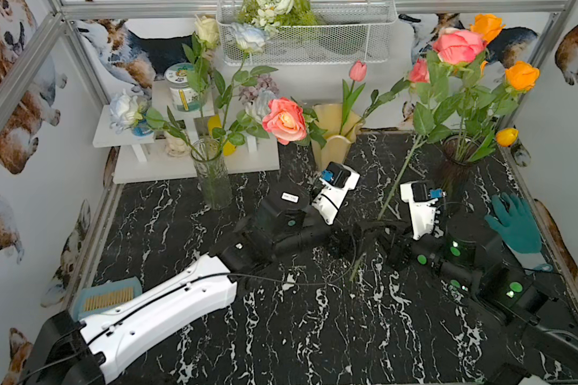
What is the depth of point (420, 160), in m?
1.176
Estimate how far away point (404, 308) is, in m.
0.894
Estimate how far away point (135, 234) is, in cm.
102.7
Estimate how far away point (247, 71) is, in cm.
84.5
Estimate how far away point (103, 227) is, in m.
1.063
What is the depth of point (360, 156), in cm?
119.7
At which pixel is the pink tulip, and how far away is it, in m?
(357, 71), 0.905 m
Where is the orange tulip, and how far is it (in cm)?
(505, 138), 80.7 cm
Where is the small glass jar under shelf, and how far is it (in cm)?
(173, 147), 118.0 cm
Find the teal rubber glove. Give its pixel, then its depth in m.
(514, 217), 1.031 m
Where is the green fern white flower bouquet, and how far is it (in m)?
(279, 1), 0.789 m
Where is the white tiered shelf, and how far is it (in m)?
(183, 130), 1.097 m
